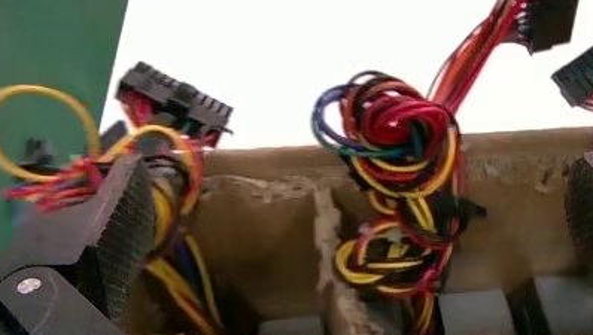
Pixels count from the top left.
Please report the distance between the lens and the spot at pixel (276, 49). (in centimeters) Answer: Approximately 72.5 cm.
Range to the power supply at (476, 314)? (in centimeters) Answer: Depth: 31.7 cm.
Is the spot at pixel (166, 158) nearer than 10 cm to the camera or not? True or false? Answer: False.
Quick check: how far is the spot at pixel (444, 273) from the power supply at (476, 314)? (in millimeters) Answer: I get 85 mm.
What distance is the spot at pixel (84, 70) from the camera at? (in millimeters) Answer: The spot at pixel (84, 70) sits about 1865 mm away.
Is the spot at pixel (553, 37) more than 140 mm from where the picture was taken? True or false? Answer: True.
